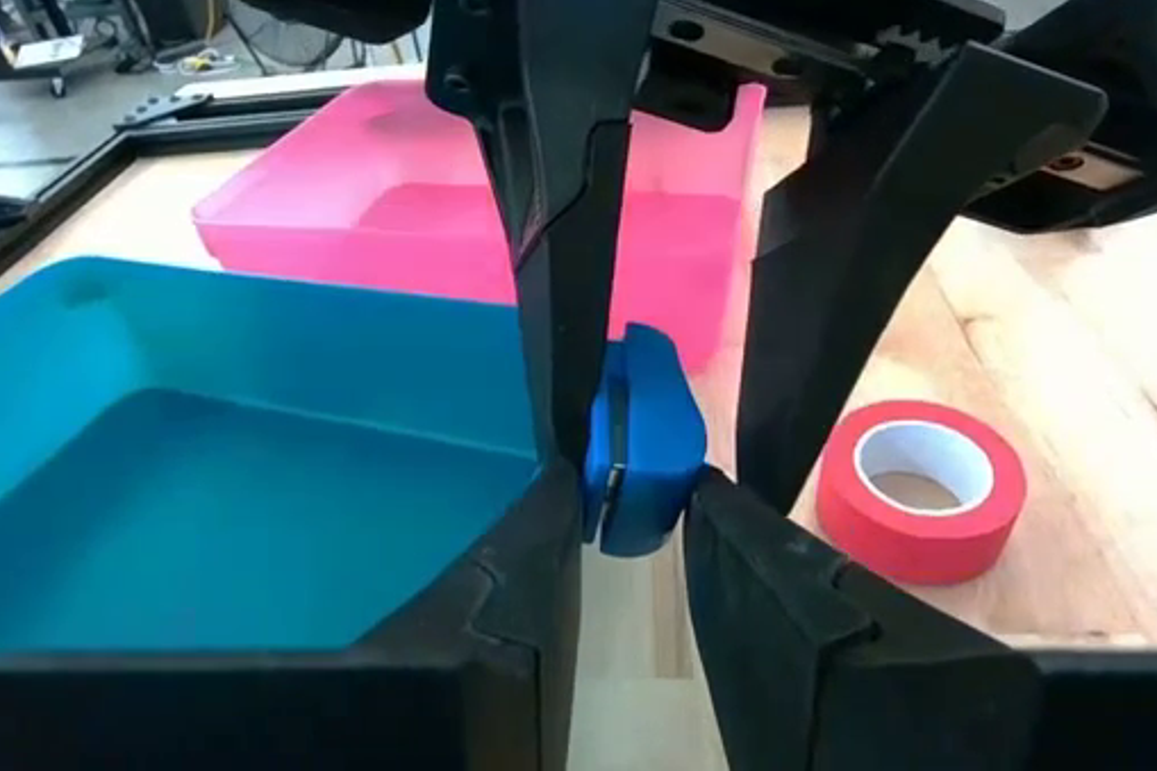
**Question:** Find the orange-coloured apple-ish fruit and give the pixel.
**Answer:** no orange-coloured apple-ish fruit in this image

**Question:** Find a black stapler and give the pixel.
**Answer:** not in the image

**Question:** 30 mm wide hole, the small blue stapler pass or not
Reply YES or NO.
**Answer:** YES

